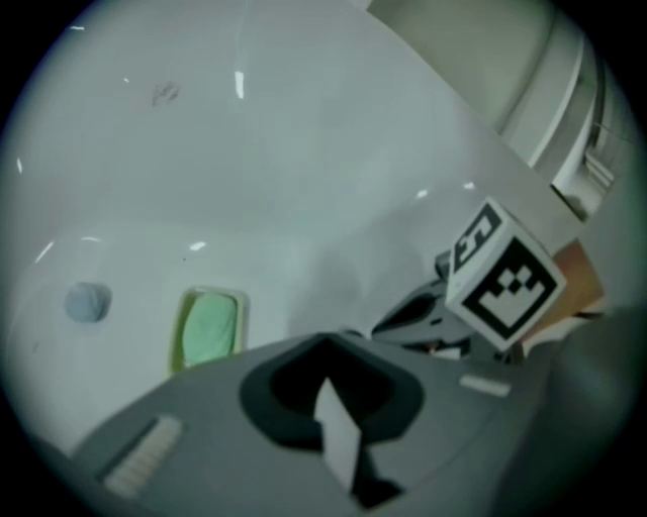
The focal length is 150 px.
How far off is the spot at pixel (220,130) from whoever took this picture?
About 13.1 centimeters.
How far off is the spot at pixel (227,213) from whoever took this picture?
About 20.4 centimeters.
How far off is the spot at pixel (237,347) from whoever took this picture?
About 14.6 centimeters.
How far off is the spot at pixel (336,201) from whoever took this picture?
About 24.0 centimeters.
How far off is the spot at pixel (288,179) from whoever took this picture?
About 20.0 centimeters.
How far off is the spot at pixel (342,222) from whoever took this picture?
About 26.7 centimeters.
